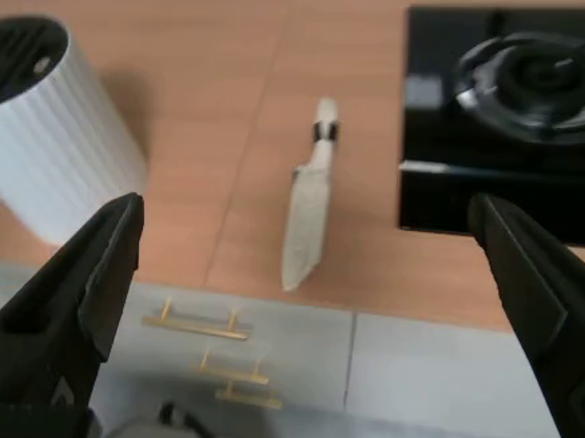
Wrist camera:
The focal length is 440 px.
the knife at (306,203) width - 38 mm
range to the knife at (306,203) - 446 mm
